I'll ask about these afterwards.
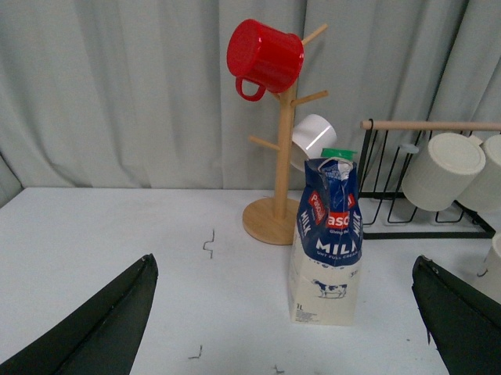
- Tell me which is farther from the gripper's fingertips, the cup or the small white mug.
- The small white mug.
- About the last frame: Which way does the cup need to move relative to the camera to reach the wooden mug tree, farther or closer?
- Farther.
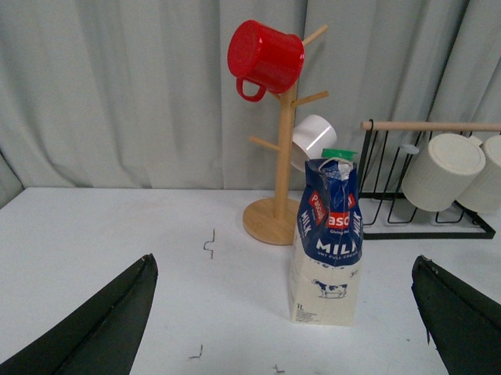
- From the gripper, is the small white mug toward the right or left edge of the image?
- Right.
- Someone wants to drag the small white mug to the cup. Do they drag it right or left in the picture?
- Left.
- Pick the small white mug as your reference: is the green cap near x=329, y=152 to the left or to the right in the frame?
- Left.
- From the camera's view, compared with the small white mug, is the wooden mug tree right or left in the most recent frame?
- Left.
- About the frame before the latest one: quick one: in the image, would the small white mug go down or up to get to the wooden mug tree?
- Down.
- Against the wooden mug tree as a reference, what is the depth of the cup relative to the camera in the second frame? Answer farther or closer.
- Closer.
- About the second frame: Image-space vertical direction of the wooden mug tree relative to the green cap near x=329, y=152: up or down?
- Down.
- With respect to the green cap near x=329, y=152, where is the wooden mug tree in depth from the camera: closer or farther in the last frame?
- Farther.
